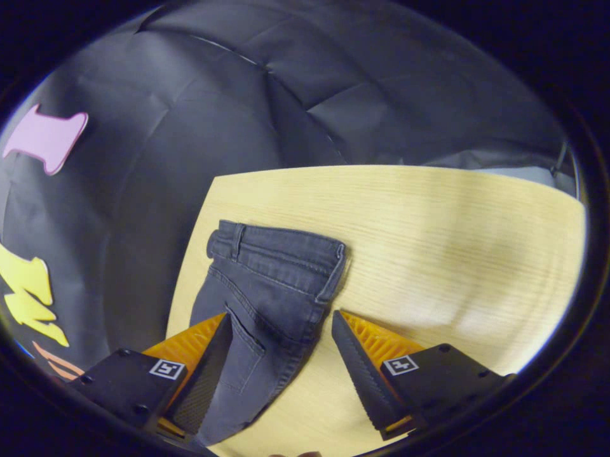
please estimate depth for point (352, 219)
16.8 cm
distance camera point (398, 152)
73.7 cm
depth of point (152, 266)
36.8 cm
